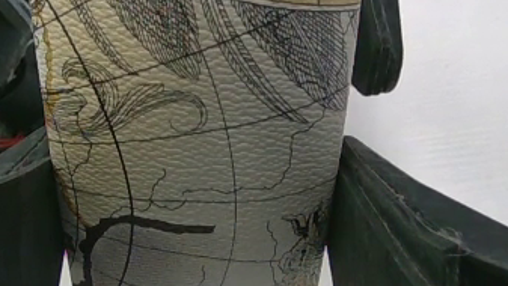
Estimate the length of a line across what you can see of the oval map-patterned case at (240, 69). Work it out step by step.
Real span ~ 5.5 cm
Opposite edges: (39, 69), (350, 69)
Span in pixels = 350 - 39 = 311 px
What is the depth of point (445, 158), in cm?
43.5
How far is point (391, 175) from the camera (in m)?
0.109
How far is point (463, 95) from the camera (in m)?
0.460
